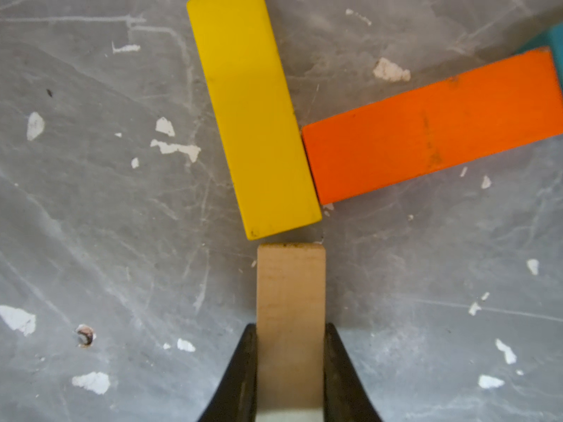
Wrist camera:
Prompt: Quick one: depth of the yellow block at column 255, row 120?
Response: Looks like 8.9 centimetres.

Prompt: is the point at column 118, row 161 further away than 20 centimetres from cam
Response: No.

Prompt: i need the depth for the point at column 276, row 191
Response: It's about 8.9 centimetres away.

